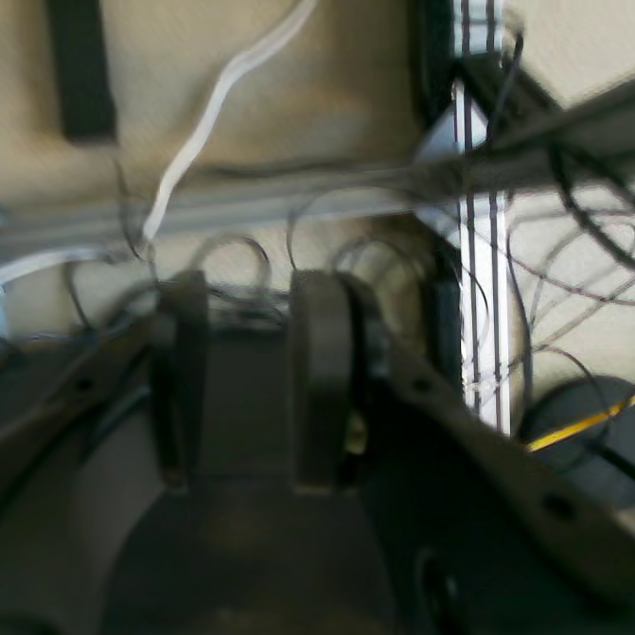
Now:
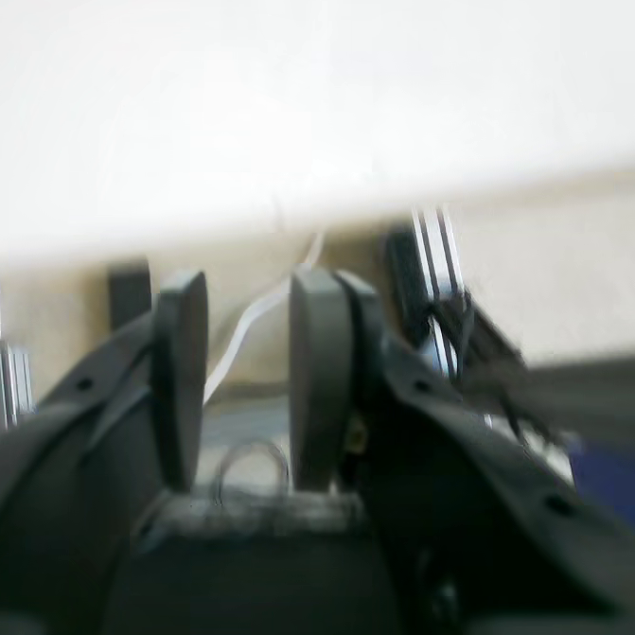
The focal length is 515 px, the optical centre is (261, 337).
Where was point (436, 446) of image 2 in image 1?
on the gripper
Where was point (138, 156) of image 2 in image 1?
out of view
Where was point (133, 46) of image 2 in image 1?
out of view
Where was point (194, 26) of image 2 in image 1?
out of view
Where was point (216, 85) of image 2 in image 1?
out of view
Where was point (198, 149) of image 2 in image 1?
out of view
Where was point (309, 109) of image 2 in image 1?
out of view
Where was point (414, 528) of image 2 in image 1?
on the gripper
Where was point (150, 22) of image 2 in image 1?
out of view
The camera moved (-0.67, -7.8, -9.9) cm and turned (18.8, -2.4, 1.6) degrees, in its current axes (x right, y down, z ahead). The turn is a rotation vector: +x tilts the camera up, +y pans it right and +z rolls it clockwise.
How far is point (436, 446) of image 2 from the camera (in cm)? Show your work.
Same point in image 1: it moves with the camera, so can't triangulate
Depth by eye ≈ 6.8 cm
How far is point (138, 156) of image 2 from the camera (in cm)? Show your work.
Same point in image 1: out of view, so can't triangulate
Depth by eye ≈ 18.6 cm
